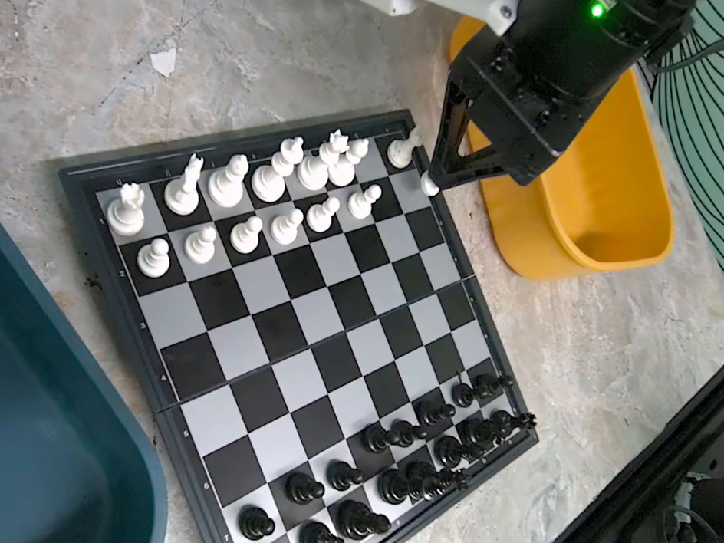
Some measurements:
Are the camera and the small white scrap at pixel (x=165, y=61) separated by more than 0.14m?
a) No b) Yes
b
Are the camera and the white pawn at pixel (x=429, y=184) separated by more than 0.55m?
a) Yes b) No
b
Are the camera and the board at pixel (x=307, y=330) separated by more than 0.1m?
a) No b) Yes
b
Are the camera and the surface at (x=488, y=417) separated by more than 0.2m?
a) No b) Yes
b
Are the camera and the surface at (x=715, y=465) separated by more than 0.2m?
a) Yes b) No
a
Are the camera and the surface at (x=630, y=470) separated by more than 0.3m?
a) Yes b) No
a
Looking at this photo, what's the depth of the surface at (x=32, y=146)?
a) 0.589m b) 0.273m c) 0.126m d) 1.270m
b
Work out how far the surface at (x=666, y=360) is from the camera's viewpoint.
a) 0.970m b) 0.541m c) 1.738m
b
